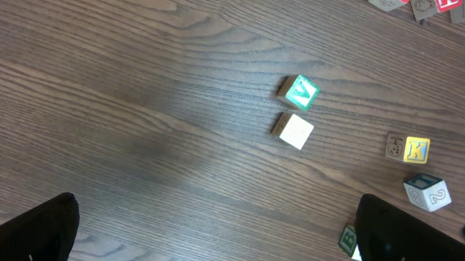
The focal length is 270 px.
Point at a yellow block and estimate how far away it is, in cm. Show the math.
Location: (418, 143)
Opposite edges: (415, 162), (418, 138)
Size in the image = √((418 - 415)² + (162 - 138)²) = 24 px
True size ≈ 2.9 cm
Distance from the camera = focal length × true size / size in the image = 270 × 2.9 / 24 = 32.6 cm
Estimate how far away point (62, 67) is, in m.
0.290
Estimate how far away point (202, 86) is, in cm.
30.6
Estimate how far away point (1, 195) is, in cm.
29.2
